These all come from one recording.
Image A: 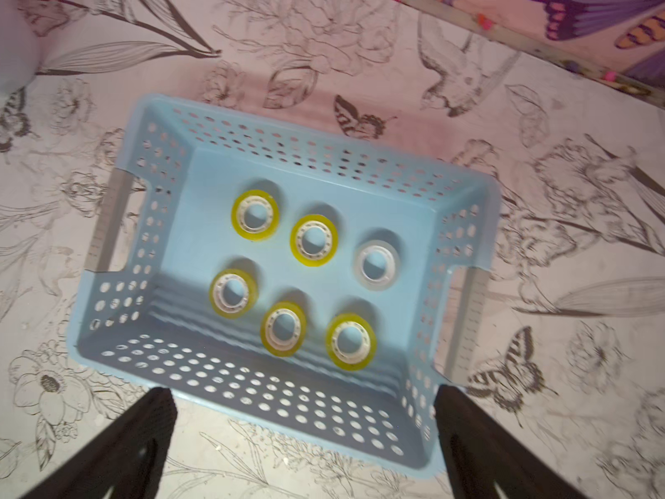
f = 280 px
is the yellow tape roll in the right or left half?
left

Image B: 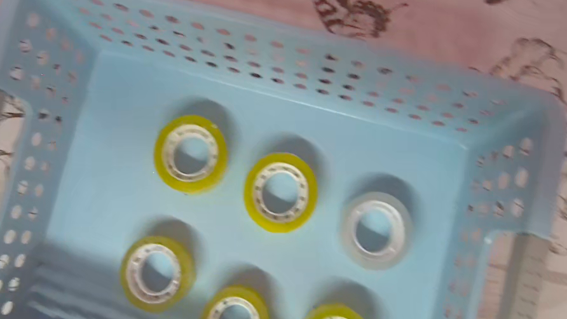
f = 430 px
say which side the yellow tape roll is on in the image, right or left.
left

